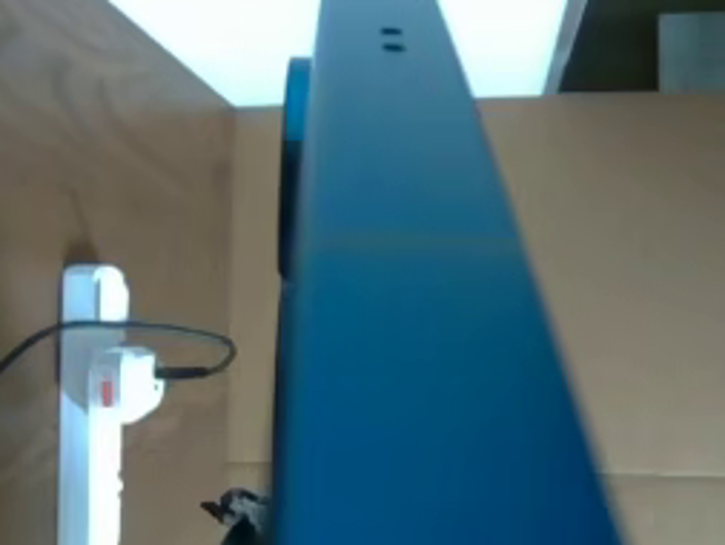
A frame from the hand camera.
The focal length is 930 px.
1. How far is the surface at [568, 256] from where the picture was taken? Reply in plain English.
The surface at [568, 256] sits 0.973 meters from the camera.
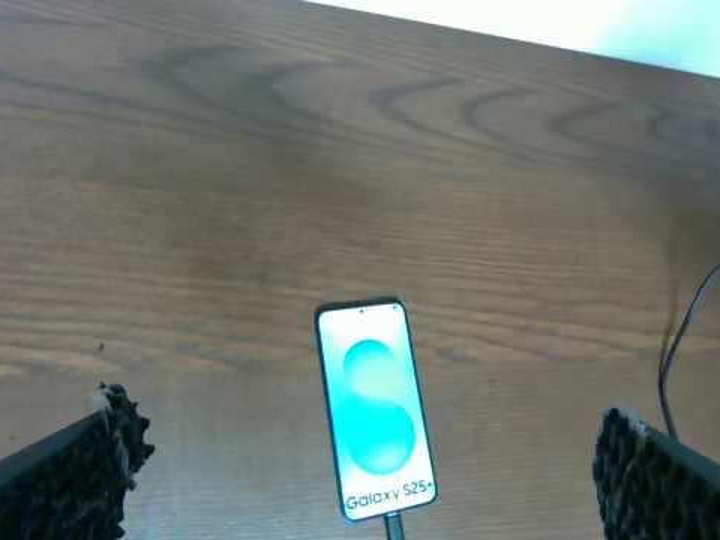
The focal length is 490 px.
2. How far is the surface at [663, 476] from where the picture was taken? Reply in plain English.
The surface at [663, 476] sits 0.077 meters from the camera.
